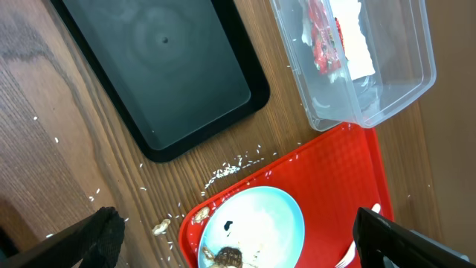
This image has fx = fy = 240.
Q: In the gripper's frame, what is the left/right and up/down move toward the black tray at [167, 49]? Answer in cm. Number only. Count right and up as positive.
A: [-9.2, 3.3]
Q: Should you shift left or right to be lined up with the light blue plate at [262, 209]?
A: right
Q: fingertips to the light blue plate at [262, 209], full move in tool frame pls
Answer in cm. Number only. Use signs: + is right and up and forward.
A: [3.9, -20.6, 22.3]
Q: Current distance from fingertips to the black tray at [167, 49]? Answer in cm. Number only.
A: 27.9
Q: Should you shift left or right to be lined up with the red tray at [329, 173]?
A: right
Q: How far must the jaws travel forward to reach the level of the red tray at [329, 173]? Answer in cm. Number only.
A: 29.9
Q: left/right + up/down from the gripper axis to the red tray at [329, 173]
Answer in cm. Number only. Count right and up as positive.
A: [17.0, -19.0]
